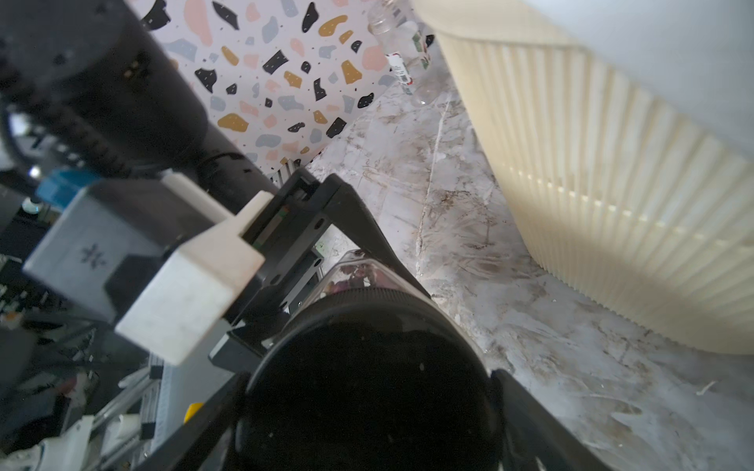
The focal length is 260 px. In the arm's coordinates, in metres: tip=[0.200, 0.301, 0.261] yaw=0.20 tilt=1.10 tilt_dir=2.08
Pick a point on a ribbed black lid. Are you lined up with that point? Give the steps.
Ribbed black lid: at (366, 387)
Spot straight below the gripper: (373, 384)
Gap right in the picture ≈ 0.009 m (measured in the arm's xy plane; from this camera angle, the point appears left of the landing spot)
Gap up in the picture ≈ -0.002 m
Picture right, in the arm's axes = (cos(yaw), sin(yaw)) = (cos(0.20), sin(0.20)) = (0.980, 0.199)
Picture up, in the arm's axes = (-sin(yaw), cos(yaw)) = (-0.199, 0.980)
Move = gap right * picture right + gap up * picture up = 0.009 * (0.980, 0.199) + (-0.002) * (-0.199, 0.980) = (0.009, 0.000) m
Target = tip + move = (0.200, 0.301) + (0.009, 0.000) = (0.209, 0.301) m
Distance to move = sqrt(0.009^2 + 0.000^2) = 0.009 m
Lined up (within 0.02 m)? 0.009 < 0.02, so yes
